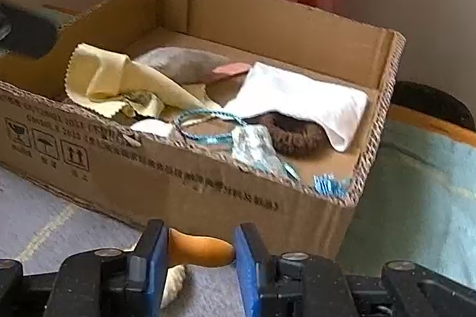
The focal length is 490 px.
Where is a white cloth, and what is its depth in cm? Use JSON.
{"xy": [336, 107], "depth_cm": 38.7}
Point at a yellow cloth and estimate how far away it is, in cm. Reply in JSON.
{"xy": [108, 84], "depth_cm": 34.9}
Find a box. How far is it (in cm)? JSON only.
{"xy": [119, 172], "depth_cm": 27.9}
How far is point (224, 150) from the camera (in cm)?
33.1
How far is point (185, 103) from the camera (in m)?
0.36
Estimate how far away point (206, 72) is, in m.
0.40
